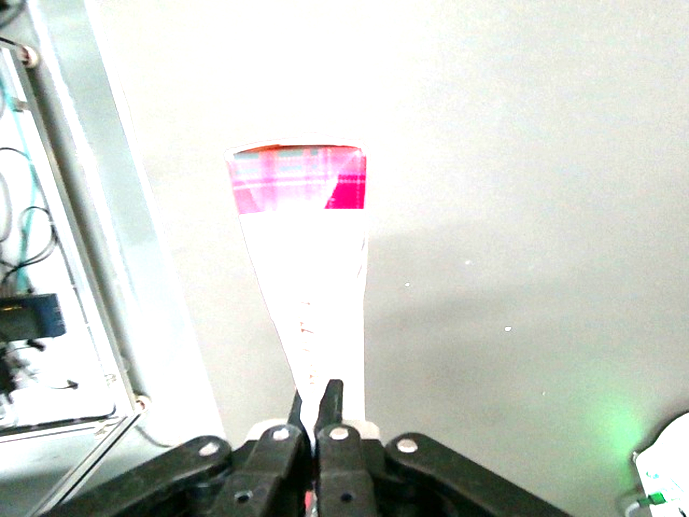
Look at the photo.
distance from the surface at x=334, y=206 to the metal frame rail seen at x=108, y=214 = 143.3 cm
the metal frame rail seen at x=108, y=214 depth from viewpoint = 133.7 cm
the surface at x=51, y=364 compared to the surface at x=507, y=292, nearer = The surface at x=507, y=292
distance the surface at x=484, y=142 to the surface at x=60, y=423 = 167.4 cm
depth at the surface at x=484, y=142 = 51.2 cm
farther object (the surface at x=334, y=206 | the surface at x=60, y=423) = The surface at x=60, y=423
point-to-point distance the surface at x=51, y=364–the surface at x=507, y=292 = 151.9 cm
